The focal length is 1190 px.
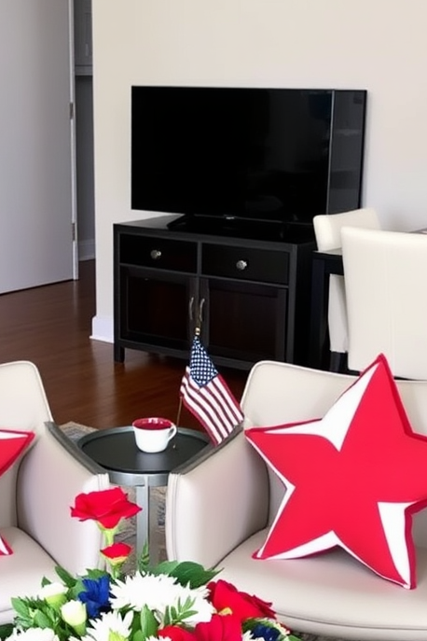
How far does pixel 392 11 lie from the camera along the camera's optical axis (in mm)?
5114

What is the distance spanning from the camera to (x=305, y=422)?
262 centimetres

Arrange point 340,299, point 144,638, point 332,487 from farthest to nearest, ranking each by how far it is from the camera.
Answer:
point 340,299, point 332,487, point 144,638

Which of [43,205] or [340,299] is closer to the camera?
[340,299]

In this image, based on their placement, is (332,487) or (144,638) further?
(332,487)

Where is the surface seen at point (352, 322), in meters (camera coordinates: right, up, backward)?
(0.49, -0.01, -4.21)

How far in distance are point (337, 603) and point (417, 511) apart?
0.27 m

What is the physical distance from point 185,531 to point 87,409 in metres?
2.45

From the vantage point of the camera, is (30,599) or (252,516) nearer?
(30,599)

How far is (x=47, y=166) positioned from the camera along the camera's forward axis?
291 inches

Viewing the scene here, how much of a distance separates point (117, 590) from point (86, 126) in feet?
23.4

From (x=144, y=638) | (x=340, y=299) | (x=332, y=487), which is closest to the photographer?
(x=144, y=638)

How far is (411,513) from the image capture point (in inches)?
96.6

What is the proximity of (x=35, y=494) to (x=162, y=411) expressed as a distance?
7.14ft

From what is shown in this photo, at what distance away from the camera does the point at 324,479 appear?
2.51m

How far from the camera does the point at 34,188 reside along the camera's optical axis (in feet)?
24.2

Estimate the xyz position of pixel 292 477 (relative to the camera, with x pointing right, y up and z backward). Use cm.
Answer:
(17, -33, -254)

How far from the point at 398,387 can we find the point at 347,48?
115 inches

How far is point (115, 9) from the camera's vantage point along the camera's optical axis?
5924mm

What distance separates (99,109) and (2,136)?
123cm

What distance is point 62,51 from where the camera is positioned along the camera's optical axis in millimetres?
7344

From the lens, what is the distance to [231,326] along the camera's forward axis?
5.26 metres

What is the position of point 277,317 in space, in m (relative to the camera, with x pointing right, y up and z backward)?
(0.27, 0.01, -5.10)
